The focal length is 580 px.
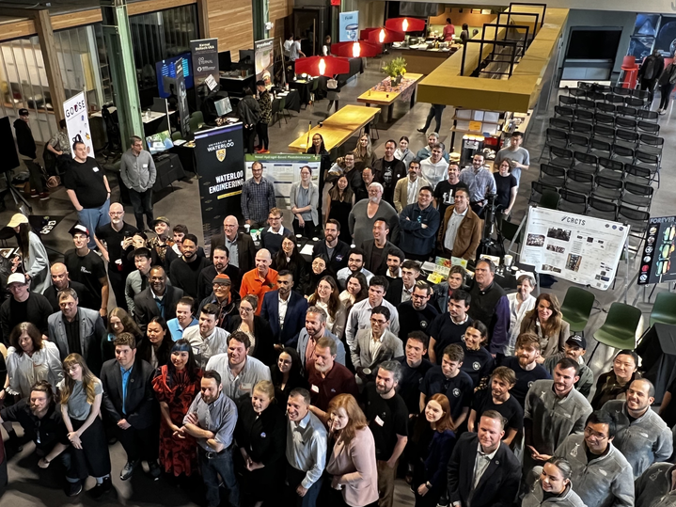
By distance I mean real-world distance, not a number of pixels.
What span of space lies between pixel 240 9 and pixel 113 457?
14319mm

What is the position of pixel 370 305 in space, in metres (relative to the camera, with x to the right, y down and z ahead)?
(0.26, 0.42, 4.69)

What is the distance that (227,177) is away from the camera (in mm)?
7687

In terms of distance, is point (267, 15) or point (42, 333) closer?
point (42, 333)

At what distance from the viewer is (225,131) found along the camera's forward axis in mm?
7507

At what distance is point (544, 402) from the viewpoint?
13.2ft

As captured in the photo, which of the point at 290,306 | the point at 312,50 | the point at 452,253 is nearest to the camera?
the point at 290,306

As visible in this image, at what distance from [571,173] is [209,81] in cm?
737

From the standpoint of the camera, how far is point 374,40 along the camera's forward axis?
456 inches

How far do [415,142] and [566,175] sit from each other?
454 cm

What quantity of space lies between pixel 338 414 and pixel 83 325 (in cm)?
252

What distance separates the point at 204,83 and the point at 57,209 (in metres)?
4.25

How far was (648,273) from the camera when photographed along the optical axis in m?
6.55

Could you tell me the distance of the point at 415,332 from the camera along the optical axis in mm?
4203

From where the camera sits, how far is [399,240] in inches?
264

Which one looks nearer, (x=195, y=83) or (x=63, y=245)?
(x=63, y=245)

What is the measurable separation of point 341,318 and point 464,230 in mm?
2222

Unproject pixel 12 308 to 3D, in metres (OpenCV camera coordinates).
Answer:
(-2.87, 0.49, 4.97)

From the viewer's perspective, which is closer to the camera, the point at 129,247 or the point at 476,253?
the point at 129,247

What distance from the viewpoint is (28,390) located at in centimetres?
436

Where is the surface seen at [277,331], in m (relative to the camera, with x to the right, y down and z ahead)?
(-0.53, 0.69, 5.05)

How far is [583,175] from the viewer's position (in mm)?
9709

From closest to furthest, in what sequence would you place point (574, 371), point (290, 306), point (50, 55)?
point (574, 371)
point (290, 306)
point (50, 55)
